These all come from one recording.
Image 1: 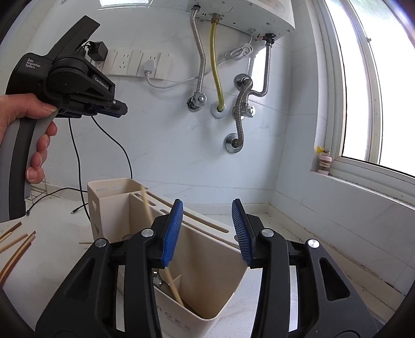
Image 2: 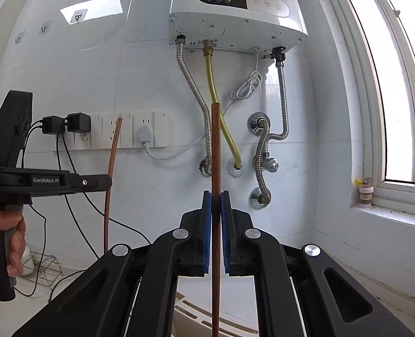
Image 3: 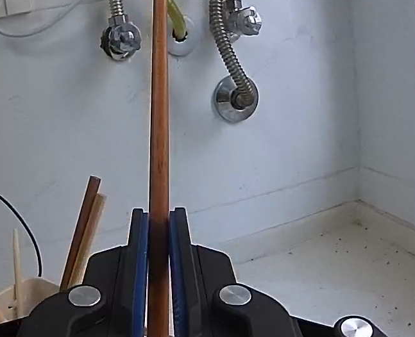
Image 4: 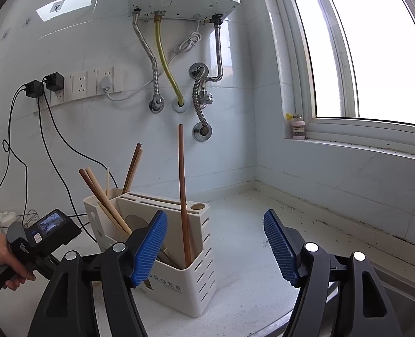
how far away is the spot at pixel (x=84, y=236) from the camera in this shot approx. 40.6cm
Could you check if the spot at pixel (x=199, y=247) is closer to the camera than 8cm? no
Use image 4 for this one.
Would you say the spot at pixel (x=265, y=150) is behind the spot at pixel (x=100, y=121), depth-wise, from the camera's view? yes
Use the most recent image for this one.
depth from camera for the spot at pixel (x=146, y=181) approx. 54.0cm
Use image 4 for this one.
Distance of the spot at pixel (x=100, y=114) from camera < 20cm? no
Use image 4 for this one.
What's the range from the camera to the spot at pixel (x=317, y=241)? approx. 33.0cm
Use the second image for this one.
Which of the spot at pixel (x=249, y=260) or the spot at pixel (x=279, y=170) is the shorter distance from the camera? the spot at pixel (x=249, y=260)
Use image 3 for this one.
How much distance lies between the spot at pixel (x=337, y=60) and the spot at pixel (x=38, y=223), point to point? approx. 49.3cm
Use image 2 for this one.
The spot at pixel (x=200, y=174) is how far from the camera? approx. 48.8cm
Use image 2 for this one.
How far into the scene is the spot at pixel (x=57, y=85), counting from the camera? approx. 39.2cm
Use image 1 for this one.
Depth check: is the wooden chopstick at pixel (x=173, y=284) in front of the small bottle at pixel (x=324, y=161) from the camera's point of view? yes
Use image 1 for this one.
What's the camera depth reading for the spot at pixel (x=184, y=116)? approx. 44.1cm
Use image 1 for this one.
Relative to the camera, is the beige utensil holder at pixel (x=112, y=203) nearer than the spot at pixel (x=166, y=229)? no
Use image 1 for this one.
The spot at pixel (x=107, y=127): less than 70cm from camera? yes
